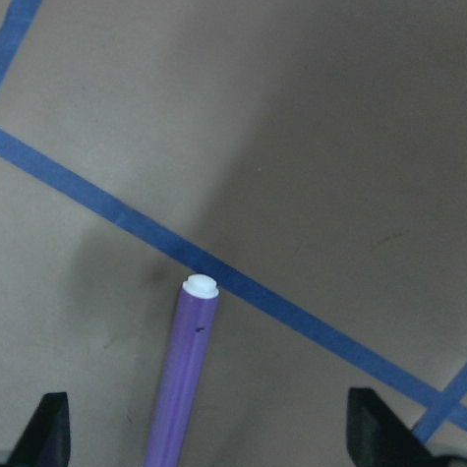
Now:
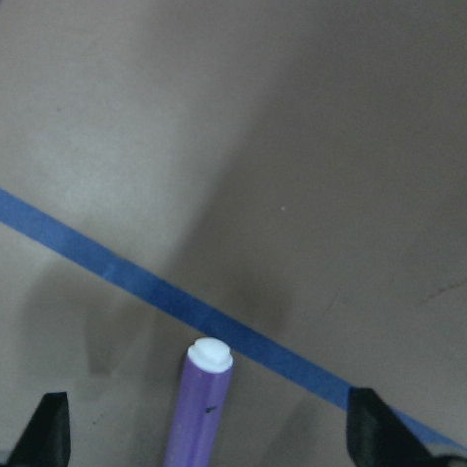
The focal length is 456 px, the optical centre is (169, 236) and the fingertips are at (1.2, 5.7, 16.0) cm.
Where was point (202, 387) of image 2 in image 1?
[193, 311]
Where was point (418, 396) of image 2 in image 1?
[370, 326]
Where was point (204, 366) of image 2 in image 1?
[195, 293]
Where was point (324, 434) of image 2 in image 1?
[293, 358]
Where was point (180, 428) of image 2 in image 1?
[175, 346]
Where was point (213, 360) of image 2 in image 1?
[203, 289]
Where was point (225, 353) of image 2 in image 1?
[213, 285]
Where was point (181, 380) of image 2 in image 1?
[177, 309]
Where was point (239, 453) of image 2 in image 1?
[224, 374]
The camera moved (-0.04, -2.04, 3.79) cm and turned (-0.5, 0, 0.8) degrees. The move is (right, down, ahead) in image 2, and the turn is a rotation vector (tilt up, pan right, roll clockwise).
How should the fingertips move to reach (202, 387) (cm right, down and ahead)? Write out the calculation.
In image 1: (193, 311)
Lens distortion: small
With the camera's turn undone = (193, 311) rotated by (0.5, 0, -0.8) degrees = (194, 307)
Disparity in y = 307 - 387 = -80 px
Pixels from centre = 307 - 236 = 71 px
Depth = (focal length * move down - pixels from centre * move ahead) / disparity = (456 * (-2.04) - 71 * 3.79) / (-80) = (-930.24 - 269.09) / (-80) = -1199.33 / (-80) = 15.0 cm
Right of the camera = (x - centre x) * depth / focal length = (202 - 169) * 15.0 / 456 = 1.1 cm
Down from the camera = (y - centre y) * depth / focal length = (387 - 236) * 15.0 / 456 = 5.0 cm
From the fingertips = (right, down, depth) - fingertips = (1.1, 5.0, 15.0) - (1.2, 5.7, 16.0) = (-0.1, -0.7, -1.0) cm
Between the fingers? yes
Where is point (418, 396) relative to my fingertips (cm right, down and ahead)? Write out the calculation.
In image 1: (370, 326)
Lens distortion: small
With the camera's turn undone = (370, 326) rotated by (0.5, 0, -0.8) degrees = (371, 319)
Disparity in y = 319 - 396 = -77 px
Pixels from centre = 319 - 236 = 83 px
Depth = (focal length * move down - pixels from centre * move ahead) / disparity = (456 * (-2.04) - 83 * 3.79) / (-77) = (-930.24 - 314.57) / (-77) = -1244.81 / (-77) = 16.2 cm
Right of the camera = (x - centre x) * depth / focal length = (418 - 169) * 16.2 / 456 = 8.8 cm
Down from the camera = (y - centre y) * depth / focal length = (396 - 236) * 16.2 / 456 = 5.7 cm
From the fingertips = (right, down, depth) - fingertips = (8.8, 5.7, 16.2) - (1.2, 5.7, 16.0) = (7.6, 0.0, 0.2) cm
Between the fingers? no
